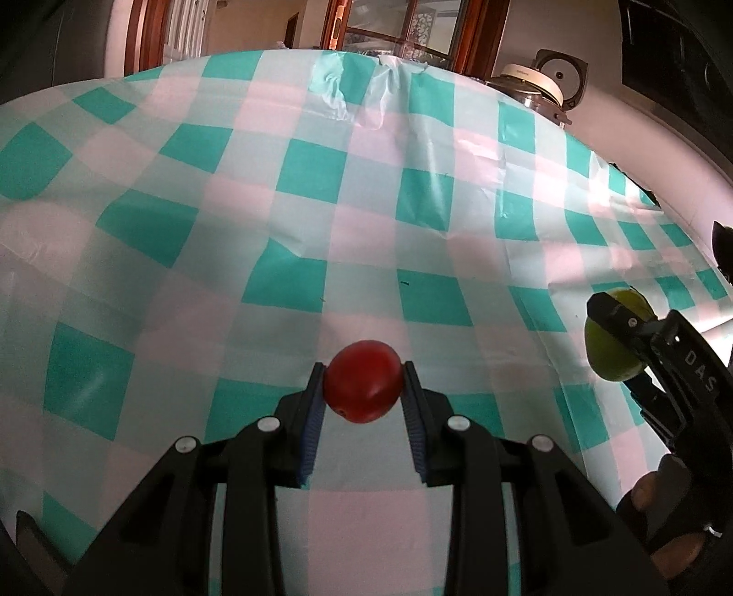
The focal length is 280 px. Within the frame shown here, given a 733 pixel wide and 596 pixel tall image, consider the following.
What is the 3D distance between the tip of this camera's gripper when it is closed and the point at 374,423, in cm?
2.8

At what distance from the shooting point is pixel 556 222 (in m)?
0.278

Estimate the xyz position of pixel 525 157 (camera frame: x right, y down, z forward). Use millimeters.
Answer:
(186, -169, 258)

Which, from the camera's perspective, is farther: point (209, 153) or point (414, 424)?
point (209, 153)

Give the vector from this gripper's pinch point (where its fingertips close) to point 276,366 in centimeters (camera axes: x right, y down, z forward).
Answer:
(-4.8, 0.1, 1.7)

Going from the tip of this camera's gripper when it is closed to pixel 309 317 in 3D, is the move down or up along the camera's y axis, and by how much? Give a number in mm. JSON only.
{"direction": "up", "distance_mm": 25}

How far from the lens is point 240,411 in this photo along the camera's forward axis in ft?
0.409

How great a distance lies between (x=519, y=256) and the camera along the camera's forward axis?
0.264m

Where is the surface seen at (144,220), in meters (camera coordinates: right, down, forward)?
(-0.124, -0.046, 0.118)

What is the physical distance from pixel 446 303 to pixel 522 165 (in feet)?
0.669

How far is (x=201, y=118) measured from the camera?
0.190 meters

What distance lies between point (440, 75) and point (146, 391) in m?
0.363

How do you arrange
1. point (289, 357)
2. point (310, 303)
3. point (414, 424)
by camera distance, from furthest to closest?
point (310, 303), point (289, 357), point (414, 424)

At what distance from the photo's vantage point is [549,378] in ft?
0.569

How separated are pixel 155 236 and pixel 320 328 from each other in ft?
0.379

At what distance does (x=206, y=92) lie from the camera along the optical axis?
18.3 centimetres

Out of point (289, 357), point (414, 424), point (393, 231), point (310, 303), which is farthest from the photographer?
point (393, 231)

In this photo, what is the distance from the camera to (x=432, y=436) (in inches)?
2.69

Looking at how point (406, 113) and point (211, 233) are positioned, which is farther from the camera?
point (406, 113)

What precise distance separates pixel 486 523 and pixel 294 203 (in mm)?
240

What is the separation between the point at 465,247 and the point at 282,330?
19.4cm

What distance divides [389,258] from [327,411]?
144 millimetres

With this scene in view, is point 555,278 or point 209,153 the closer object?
point 209,153

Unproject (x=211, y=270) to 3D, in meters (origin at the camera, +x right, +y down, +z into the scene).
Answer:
(-0.098, -0.020, 0.162)

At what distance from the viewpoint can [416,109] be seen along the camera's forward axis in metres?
0.224

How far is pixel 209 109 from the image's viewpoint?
19.0 cm

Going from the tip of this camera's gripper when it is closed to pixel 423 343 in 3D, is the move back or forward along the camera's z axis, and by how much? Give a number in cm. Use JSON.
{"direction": "forward", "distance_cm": 4.8}
